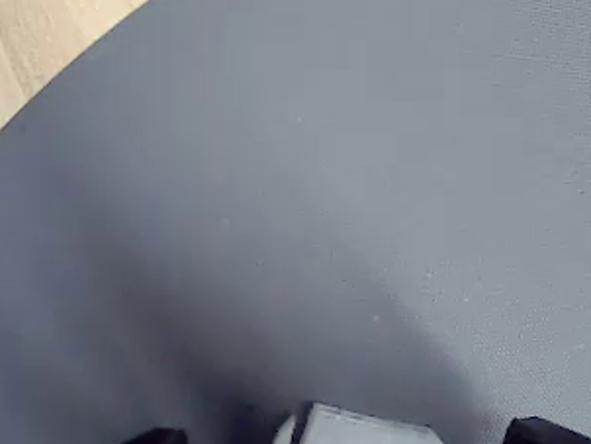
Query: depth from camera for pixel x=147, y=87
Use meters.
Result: Its depth is about 0.098 m.
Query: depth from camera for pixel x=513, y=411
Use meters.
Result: Its depth is about 0.092 m.
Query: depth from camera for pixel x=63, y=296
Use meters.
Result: Its depth is about 0.095 m.
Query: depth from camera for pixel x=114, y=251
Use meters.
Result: Its depth is about 0.095 m.
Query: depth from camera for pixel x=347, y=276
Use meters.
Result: Its depth is about 0.095 m.
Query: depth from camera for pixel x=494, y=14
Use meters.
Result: Its depth is about 0.099 m.
